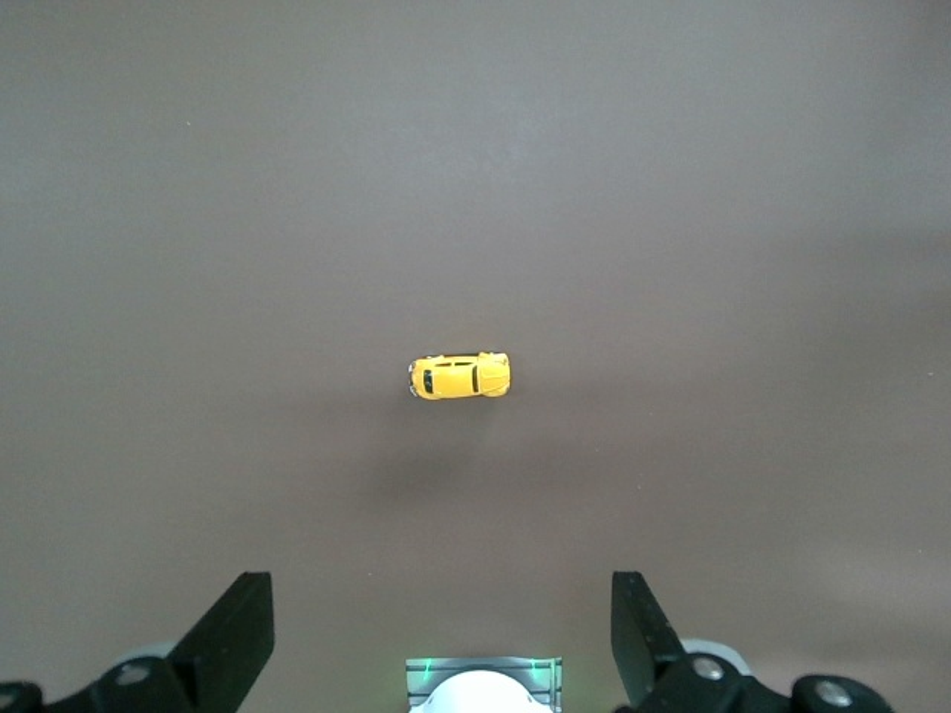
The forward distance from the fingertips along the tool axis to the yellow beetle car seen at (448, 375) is 17 in.
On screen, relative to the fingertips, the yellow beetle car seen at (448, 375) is higher.
